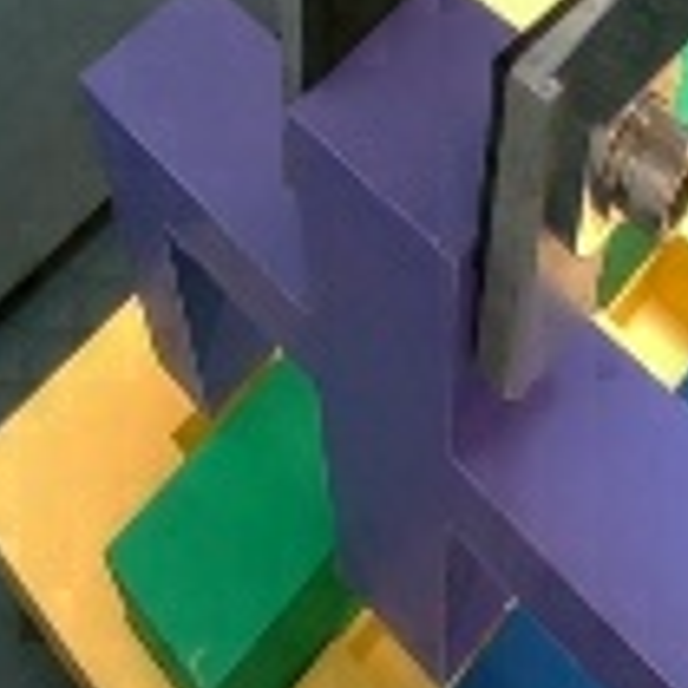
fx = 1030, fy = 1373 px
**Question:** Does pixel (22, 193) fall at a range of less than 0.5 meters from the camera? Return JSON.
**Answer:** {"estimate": true}

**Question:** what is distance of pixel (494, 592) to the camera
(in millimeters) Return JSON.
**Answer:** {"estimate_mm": 200}

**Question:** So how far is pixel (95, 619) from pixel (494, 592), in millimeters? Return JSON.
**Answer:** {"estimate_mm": 106}

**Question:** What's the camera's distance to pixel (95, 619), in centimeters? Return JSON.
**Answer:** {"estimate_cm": 25.2}

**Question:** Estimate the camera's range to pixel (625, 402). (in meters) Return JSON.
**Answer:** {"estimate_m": 0.156}

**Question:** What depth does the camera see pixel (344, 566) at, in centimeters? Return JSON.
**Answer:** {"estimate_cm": 21.5}

